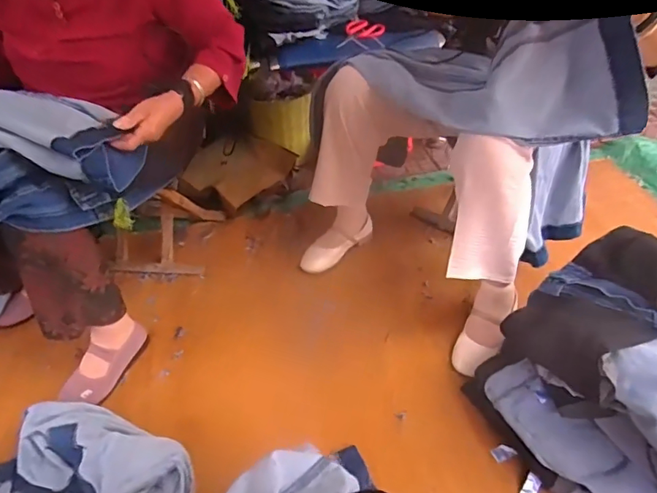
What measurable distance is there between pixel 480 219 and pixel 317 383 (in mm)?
500

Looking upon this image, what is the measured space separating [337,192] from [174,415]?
0.608 metres

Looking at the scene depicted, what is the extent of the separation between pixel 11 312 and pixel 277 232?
0.676 metres

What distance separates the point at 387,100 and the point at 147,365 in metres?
0.780

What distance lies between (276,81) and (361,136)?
19.98 inches

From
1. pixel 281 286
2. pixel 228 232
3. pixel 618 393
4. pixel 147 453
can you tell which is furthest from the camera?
pixel 228 232

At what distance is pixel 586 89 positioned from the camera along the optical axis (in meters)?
0.775

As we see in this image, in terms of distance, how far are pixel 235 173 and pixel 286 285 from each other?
41.5 cm

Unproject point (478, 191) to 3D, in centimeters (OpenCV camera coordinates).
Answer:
(26.4, -9.7, 84.9)

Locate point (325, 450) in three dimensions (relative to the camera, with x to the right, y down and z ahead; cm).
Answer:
(-0.6, 41.8, 99.0)

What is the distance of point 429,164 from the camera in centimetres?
160.4

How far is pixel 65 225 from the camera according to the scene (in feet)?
2.771

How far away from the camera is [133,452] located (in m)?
0.821

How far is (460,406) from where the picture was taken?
0.954m

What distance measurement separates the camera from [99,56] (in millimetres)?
942

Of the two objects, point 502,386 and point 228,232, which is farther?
point 228,232

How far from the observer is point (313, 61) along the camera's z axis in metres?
1.288

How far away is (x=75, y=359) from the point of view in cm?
107.0

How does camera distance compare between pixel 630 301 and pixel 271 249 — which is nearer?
pixel 630 301

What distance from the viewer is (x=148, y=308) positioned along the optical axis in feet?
3.831

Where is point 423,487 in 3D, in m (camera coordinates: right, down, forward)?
(0.176, 0.449, 0.899)

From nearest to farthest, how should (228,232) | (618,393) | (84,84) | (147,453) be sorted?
1. (618,393)
2. (147,453)
3. (84,84)
4. (228,232)
